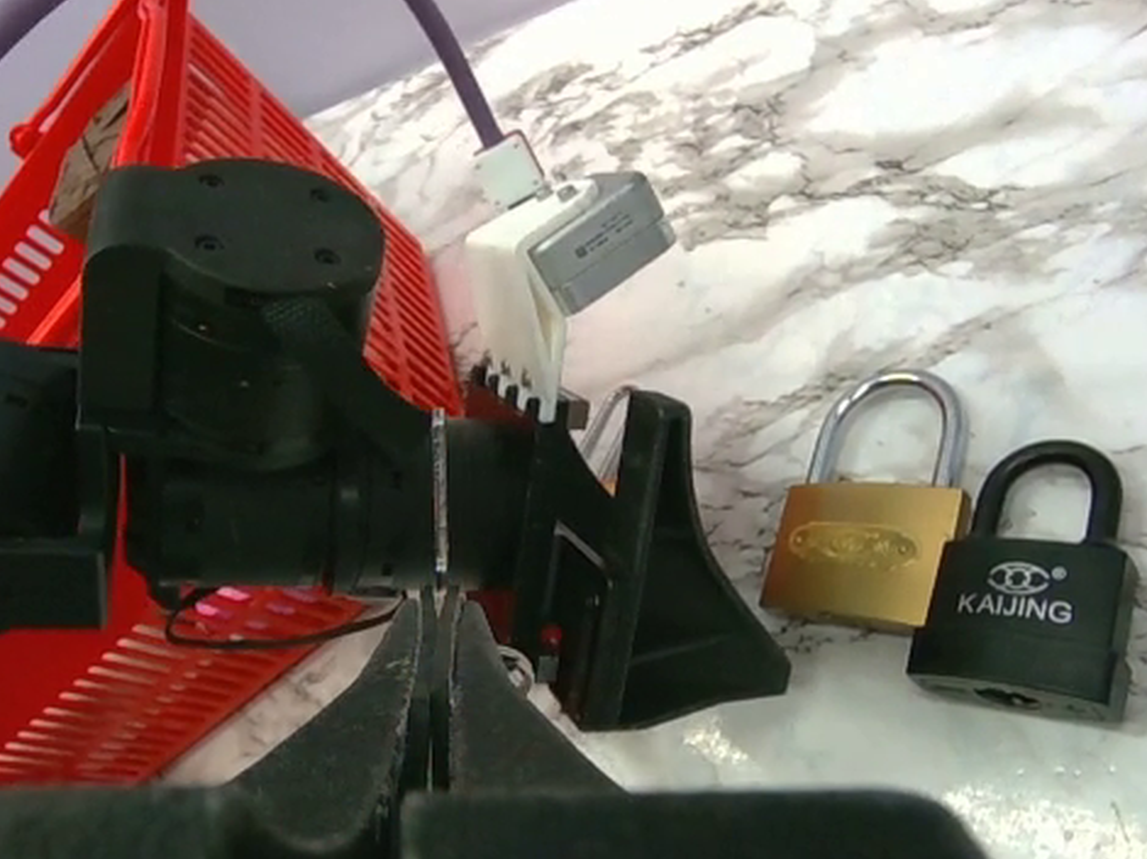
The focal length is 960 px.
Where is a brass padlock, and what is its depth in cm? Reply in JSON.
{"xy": [855, 560], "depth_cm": 33.6}
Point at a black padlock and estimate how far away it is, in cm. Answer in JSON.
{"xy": [1023, 633], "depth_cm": 27.8}
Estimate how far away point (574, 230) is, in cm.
26.7
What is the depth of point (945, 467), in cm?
33.7
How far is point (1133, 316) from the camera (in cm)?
32.0
